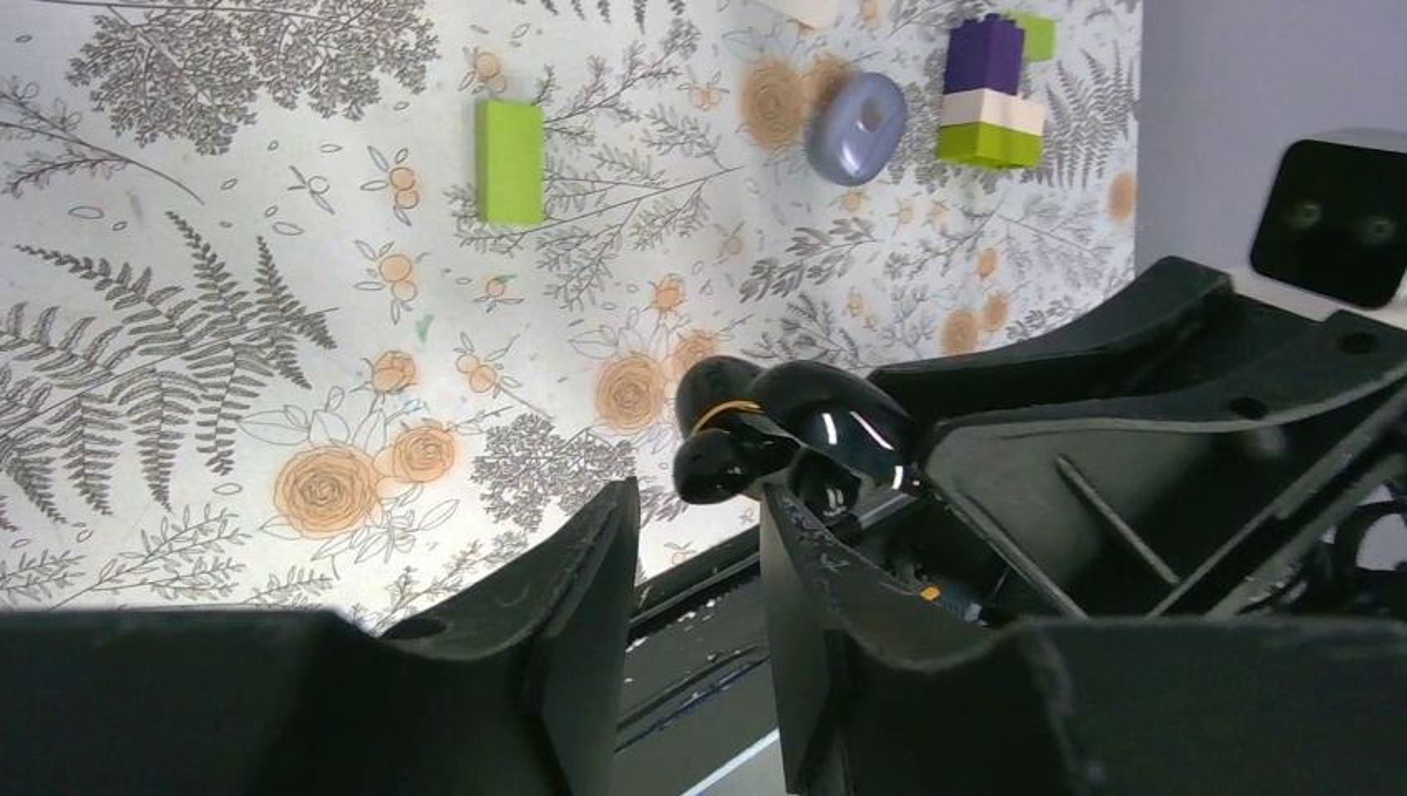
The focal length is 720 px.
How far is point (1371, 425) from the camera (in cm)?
16.4
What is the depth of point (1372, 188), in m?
0.189
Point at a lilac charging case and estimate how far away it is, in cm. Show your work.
Location: (856, 131)
Endpoints: (823, 176), (896, 86)
Size in the image = √((896 - 823)² + (176 - 86)²) = 116 px
Physical size ≈ 6.2 cm
Distance = focal length × physical size / size in the image = 720 × 6.2 / 116 = 38.5 cm
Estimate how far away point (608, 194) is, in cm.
34.3
